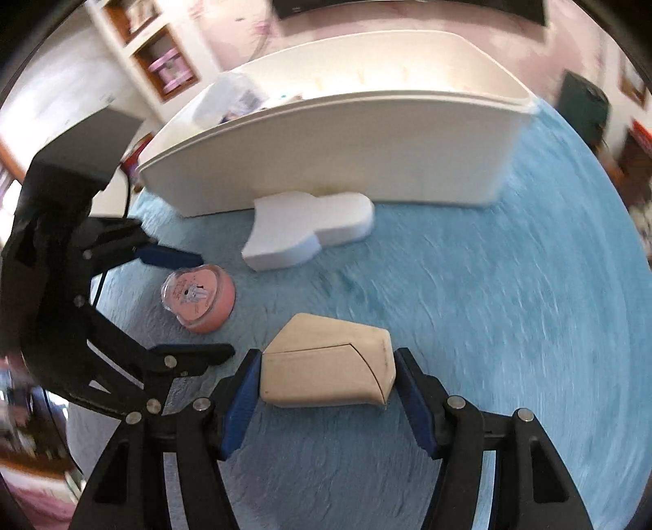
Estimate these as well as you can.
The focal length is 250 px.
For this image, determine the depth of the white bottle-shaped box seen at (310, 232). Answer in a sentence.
The distance between the camera and the white bottle-shaped box seen at (310, 232) comes out to 15.0 centimetres.
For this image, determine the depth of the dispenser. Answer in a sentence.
The distance between the camera and the dispenser comes out to 14.6 centimetres.
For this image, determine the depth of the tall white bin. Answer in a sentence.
The distance between the camera and the tall white bin comes out to 13.2 centimetres.
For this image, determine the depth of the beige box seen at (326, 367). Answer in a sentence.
The distance between the camera and the beige box seen at (326, 367) comes out to 10.1 centimetres.
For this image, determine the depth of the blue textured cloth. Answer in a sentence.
The distance between the camera and the blue textured cloth comes out to 11.5 centimetres.
